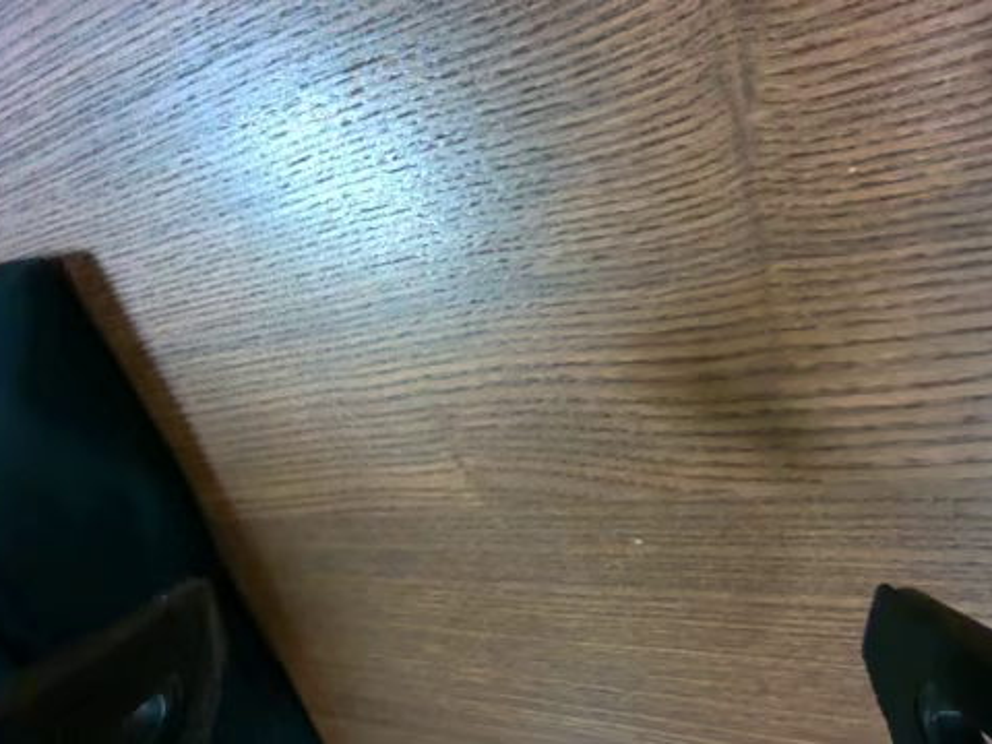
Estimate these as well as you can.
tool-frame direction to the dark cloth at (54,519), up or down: down
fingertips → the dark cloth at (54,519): 18.8 cm
